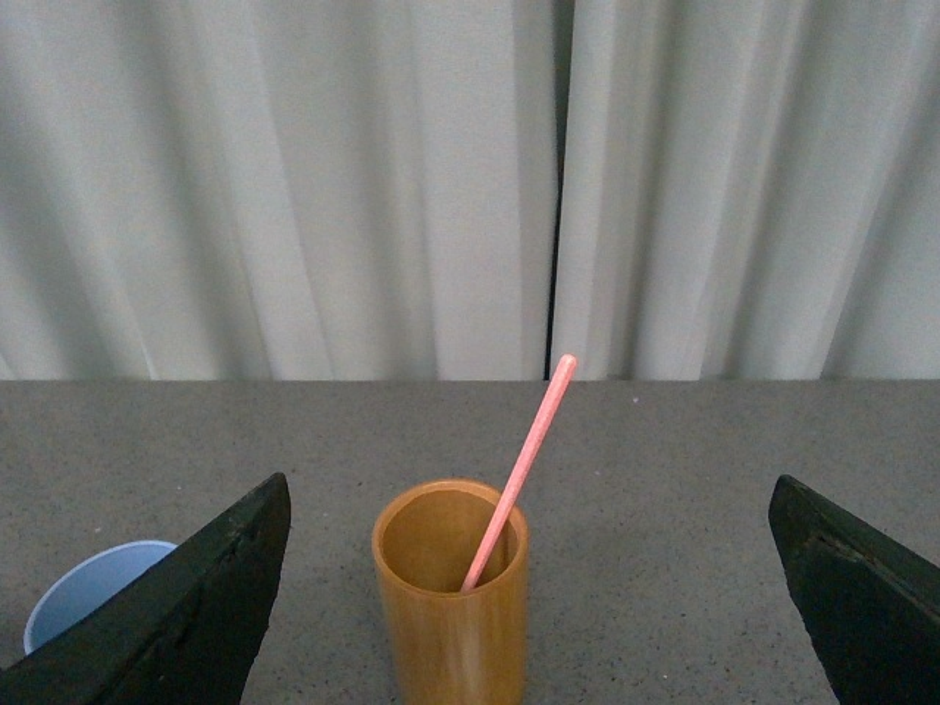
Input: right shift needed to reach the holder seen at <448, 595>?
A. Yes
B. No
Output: B
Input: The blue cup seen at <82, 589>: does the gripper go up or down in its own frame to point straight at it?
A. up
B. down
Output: B
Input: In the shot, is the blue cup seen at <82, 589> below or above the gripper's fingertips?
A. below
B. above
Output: A
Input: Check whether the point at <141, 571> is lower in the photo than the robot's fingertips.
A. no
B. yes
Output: B
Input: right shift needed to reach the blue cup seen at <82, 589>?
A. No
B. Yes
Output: A
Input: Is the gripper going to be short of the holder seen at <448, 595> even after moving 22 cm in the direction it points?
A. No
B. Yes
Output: A
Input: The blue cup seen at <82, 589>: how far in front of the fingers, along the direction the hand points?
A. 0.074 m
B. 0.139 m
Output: B
